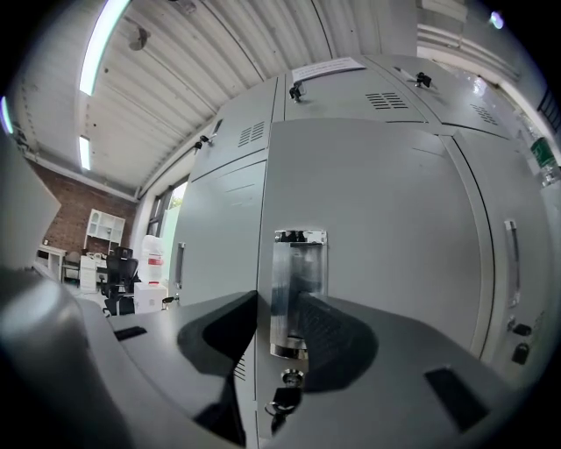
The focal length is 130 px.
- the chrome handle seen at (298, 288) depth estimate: 13.0cm.
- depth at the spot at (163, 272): 99.8cm.
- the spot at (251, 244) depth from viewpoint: 18.5cm.
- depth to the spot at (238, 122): 31.4cm.
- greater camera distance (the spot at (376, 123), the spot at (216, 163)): The spot at (216, 163).
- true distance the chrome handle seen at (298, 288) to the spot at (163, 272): 149.9cm.
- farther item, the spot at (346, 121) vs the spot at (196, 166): The spot at (196, 166).
